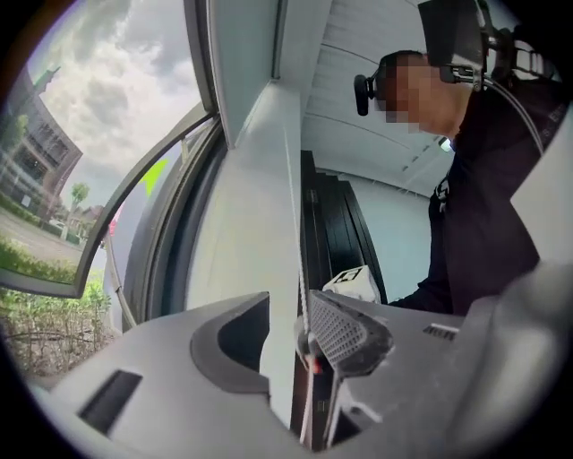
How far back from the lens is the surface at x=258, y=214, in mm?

322mm.

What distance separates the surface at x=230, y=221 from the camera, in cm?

30.6cm.

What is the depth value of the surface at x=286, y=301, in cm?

26.2cm.

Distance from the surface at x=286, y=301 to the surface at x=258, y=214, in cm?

20.7cm.

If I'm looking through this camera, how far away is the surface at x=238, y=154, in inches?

15.3in.

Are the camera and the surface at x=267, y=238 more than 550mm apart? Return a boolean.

False

